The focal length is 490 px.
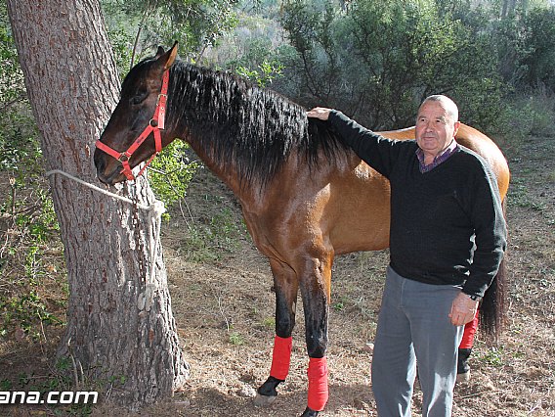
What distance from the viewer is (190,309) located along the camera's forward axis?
15.5ft

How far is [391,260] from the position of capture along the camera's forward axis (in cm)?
259

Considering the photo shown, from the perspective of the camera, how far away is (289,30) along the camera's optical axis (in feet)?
31.0

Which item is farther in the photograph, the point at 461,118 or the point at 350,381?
the point at 461,118

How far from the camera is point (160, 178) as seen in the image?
417 centimetres

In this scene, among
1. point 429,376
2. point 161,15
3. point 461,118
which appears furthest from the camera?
point 461,118

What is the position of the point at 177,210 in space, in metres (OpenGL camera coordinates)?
(-1.61, -0.04, -7.76)

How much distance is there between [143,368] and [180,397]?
13.3 inches

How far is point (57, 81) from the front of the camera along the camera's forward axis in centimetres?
270

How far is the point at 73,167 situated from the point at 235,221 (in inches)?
182

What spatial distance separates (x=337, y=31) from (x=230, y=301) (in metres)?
6.79

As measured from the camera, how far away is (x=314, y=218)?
2.88m

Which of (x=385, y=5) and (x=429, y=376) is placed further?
(x=385, y=5)

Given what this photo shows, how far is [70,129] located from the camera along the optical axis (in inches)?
109

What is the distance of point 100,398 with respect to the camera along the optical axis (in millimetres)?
2926

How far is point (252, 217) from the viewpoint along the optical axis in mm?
2977

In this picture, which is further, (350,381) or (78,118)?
(350,381)

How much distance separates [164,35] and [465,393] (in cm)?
579

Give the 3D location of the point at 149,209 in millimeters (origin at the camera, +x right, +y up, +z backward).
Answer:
(-775, -9, -2934)

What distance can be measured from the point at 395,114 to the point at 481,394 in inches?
253

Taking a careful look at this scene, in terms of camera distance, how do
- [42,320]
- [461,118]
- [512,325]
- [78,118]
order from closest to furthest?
[78,118]
[42,320]
[512,325]
[461,118]

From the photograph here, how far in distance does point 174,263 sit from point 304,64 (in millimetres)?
5689

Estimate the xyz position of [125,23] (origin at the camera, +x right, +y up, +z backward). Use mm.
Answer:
(-2686, 3272, -8526)
